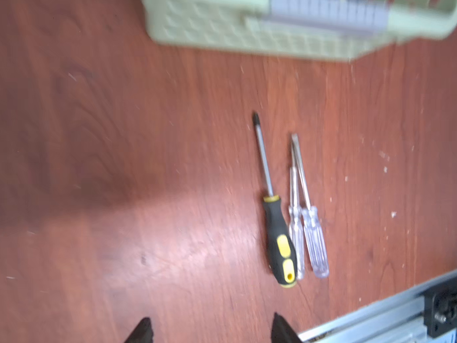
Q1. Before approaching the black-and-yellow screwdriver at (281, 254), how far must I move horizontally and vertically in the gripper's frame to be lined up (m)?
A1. right: 0.066 m, down: 0.051 m

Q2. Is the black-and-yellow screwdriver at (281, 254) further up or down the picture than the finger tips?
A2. up

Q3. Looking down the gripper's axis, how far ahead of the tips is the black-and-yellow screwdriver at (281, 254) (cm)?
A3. 10.3 cm

